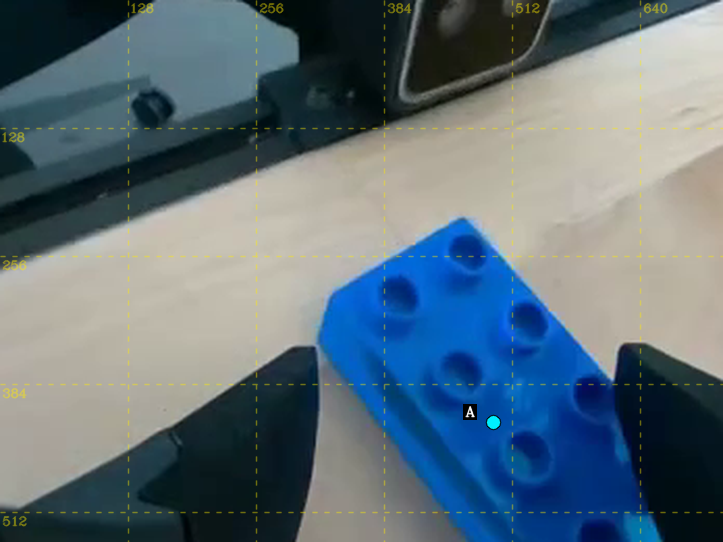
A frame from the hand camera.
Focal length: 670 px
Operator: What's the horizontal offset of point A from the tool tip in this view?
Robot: 0.5 cm to the right.
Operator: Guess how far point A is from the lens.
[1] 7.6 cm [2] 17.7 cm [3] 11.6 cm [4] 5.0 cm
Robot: 3
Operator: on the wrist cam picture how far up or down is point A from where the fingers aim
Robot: 1.2 cm down.
